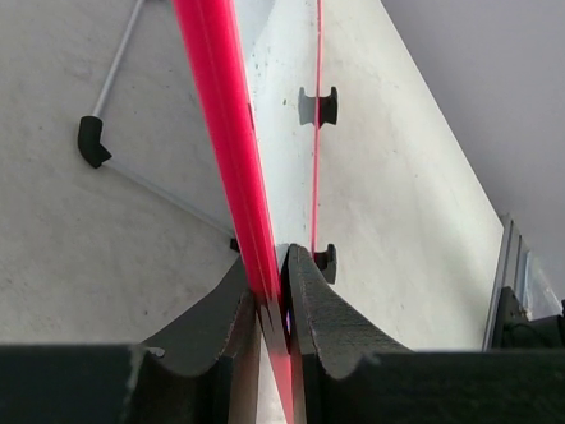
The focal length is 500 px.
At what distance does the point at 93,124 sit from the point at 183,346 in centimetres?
19.1

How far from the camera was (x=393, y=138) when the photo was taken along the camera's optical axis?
560 millimetres

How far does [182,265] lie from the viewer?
0.260 m

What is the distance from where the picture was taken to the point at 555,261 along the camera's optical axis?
0.831 m

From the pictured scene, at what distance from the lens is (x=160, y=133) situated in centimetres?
28.1

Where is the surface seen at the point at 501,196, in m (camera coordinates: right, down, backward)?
(0.360, -0.026, -0.824)

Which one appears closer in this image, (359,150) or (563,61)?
(359,150)

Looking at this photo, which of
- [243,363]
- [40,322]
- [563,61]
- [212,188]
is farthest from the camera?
[563,61]

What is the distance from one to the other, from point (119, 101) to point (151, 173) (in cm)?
4.2

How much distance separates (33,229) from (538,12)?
73.4 cm

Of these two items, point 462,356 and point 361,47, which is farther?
point 361,47

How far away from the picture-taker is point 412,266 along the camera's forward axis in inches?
18.90

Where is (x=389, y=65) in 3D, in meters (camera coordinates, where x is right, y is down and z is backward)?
(0.138, -0.189, -0.644)

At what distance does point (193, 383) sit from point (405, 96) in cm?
65.2

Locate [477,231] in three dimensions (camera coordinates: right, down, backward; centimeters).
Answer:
(26.4, 2.7, -68.1)

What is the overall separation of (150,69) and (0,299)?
6.28 inches

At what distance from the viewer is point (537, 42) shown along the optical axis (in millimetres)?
713

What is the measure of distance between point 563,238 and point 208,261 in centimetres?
72.8

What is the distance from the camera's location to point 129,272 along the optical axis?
235 millimetres

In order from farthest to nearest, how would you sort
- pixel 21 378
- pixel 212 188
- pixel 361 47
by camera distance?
pixel 361 47, pixel 212 188, pixel 21 378

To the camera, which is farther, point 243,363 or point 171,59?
point 171,59

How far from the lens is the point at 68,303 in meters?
0.207

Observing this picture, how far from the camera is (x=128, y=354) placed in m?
0.034
